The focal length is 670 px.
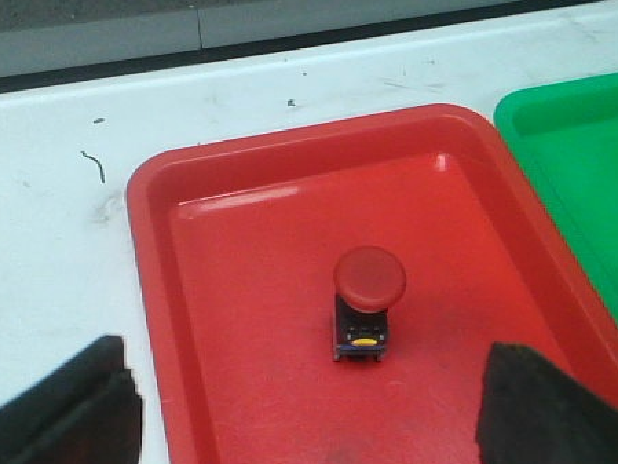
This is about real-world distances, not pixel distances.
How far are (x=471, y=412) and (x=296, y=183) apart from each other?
0.198 m

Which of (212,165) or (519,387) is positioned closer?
(519,387)

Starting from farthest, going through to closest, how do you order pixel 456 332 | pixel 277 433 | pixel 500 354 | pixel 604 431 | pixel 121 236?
pixel 121 236 → pixel 456 332 → pixel 277 433 → pixel 500 354 → pixel 604 431

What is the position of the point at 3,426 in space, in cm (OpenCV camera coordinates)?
(-3.6, 2.3, 8.0)

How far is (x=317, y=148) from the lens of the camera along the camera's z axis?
0.476 meters

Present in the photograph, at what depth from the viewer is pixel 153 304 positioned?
39.7 centimetres

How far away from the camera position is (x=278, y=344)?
0.411 m

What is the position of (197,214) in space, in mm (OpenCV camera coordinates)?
(-77, -12, 468)

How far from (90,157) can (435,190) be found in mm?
252

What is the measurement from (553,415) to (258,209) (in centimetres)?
39.1

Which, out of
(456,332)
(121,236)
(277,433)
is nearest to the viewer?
(277,433)

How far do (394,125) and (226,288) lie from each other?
0.551 feet

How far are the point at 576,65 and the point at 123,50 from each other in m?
0.373

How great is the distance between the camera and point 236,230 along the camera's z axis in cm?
46.1

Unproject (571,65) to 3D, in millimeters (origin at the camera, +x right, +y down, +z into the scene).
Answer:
(222, -141, 570)

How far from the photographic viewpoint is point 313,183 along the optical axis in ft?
1.600

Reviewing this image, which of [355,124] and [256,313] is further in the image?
[355,124]

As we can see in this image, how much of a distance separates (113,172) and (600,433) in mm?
447

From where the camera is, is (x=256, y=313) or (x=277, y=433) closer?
(x=277, y=433)

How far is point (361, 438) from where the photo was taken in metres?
0.379

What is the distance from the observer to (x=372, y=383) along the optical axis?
1.307 feet

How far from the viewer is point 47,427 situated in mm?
82

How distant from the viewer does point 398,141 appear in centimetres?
49.2
